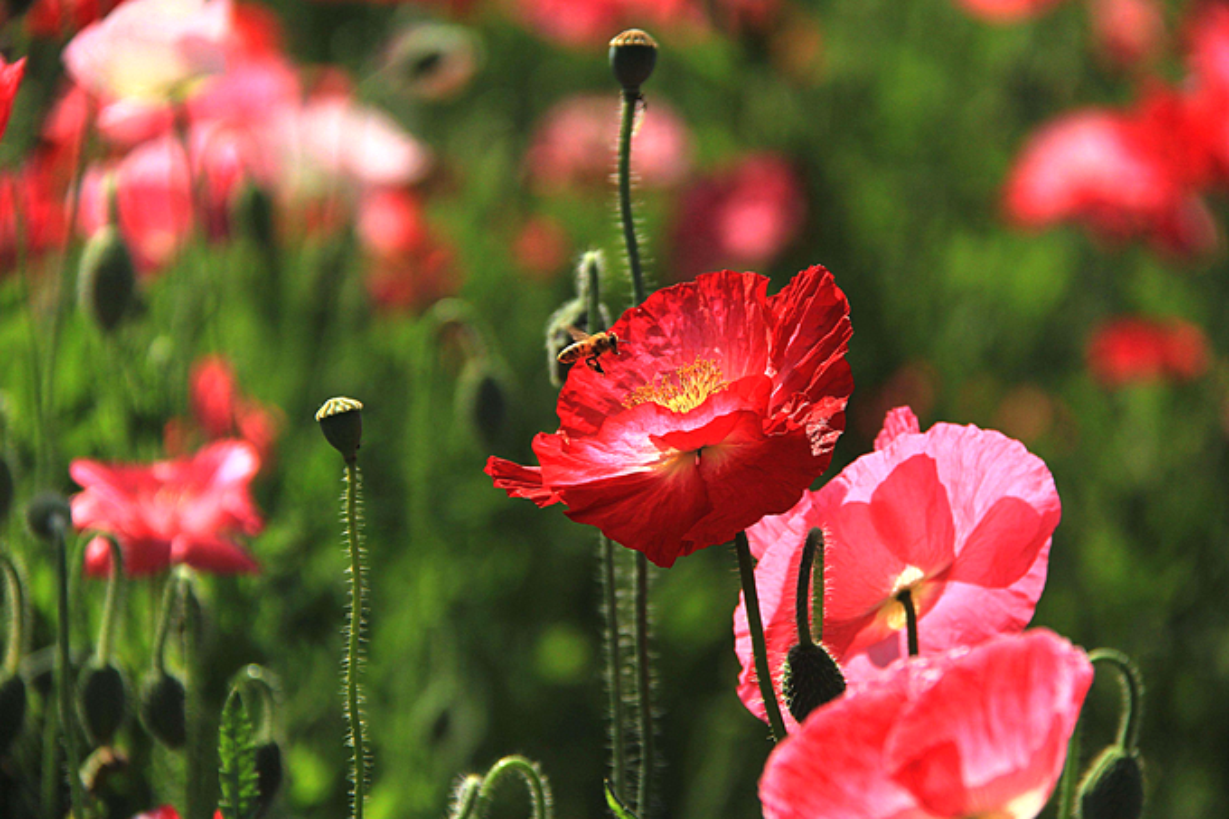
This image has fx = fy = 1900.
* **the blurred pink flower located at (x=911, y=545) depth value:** 37 cm.
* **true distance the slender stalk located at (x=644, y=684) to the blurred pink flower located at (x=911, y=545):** 7 cm.
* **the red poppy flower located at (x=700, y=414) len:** 7 cm.
